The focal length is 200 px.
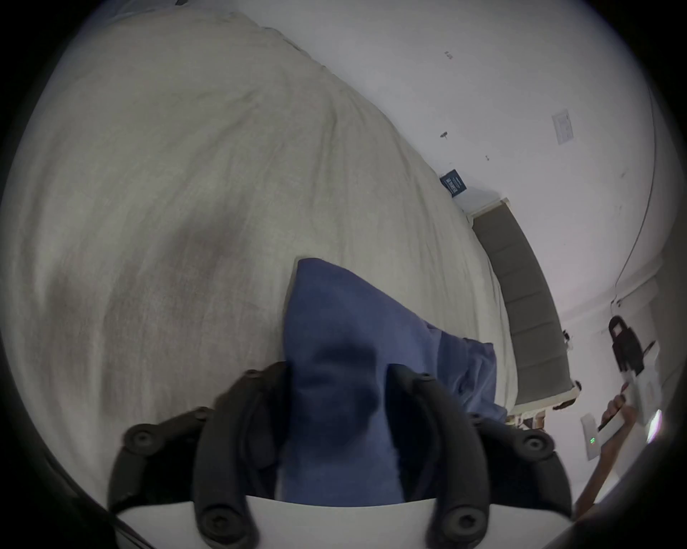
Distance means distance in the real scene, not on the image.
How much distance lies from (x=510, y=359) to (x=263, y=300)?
97.3 centimetres

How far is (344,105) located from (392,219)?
0.336m

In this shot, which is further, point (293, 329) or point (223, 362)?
point (293, 329)

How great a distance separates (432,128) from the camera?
2.637 ft

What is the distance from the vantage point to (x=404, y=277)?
25.2 centimetres

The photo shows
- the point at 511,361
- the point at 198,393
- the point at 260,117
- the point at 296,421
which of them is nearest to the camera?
the point at 198,393

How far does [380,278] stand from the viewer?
0.704ft

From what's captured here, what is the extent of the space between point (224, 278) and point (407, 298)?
20.3cm

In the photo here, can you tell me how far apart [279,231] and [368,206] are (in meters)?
0.138

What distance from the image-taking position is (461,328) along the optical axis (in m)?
0.364

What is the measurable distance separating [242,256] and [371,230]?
0.157m

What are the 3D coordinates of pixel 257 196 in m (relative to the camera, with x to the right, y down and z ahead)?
(-0.066, -0.061, 0.139)

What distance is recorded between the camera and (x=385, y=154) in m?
0.388

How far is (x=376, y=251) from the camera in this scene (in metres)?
0.227

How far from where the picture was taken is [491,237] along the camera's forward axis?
0.984m

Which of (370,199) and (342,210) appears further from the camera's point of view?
(370,199)

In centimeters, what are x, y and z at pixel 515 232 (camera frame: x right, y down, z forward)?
(97.2, -24.4, 87.7)

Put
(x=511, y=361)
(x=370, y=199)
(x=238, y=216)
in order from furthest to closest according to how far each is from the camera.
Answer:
(x=511, y=361) → (x=370, y=199) → (x=238, y=216)

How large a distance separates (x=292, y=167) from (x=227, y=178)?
7.1cm

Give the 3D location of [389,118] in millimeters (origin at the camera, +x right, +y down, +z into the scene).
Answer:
(226, -783, 799)

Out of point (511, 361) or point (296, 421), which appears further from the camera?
point (511, 361)

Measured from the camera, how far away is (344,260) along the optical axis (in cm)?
18.4

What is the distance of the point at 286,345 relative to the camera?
4.63 inches
